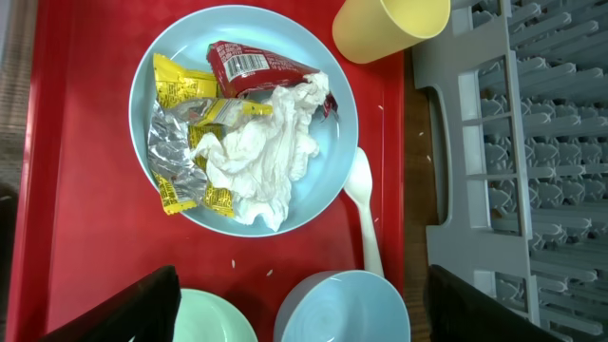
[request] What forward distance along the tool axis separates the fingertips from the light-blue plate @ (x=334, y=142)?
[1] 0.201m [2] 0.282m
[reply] 1
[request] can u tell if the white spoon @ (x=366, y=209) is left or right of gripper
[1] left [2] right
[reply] 2
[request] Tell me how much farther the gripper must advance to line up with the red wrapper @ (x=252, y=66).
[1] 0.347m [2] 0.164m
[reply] 2
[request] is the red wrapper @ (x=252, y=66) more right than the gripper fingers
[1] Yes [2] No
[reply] 2
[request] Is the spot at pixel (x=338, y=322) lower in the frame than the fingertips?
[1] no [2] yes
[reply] 2
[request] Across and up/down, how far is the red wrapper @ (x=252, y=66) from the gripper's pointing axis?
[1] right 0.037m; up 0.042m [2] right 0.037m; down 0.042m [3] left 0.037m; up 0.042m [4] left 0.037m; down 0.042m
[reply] 3
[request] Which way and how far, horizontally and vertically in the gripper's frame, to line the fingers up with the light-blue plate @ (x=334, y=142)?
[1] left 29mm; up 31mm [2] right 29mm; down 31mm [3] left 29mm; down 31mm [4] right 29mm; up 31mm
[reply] 2
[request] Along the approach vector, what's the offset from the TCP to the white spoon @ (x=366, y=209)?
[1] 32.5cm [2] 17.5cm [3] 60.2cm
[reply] 2
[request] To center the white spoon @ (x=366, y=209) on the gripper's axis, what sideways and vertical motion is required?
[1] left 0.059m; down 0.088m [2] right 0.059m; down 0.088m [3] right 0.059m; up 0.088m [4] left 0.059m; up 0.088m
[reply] 2
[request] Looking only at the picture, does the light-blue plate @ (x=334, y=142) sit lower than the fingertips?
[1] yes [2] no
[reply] 2
